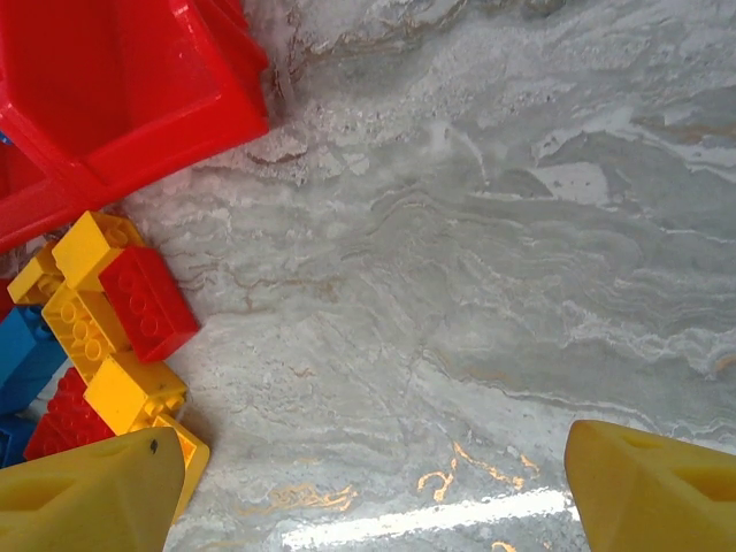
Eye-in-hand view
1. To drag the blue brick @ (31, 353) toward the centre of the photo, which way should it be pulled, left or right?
right
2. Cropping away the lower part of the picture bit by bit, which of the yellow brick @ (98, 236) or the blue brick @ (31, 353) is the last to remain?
the yellow brick
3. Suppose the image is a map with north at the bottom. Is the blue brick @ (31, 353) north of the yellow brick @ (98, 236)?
yes
